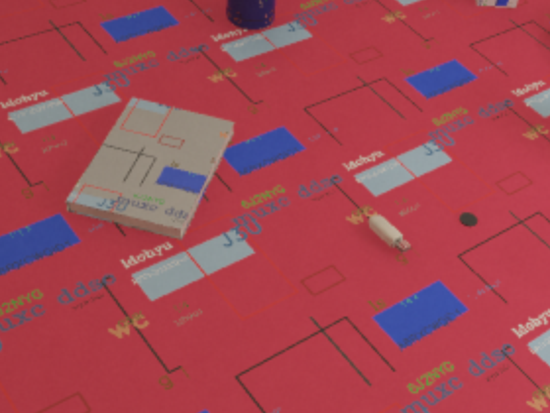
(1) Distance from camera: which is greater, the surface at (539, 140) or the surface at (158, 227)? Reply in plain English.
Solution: It's the surface at (539, 140).
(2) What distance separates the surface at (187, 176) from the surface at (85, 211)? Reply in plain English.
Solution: My estimate is 11.5 centimetres.
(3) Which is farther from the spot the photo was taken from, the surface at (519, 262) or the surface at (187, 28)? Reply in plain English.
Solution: The surface at (187, 28) is farther.
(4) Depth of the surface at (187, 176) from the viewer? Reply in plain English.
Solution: 95.6 centimetres or so.
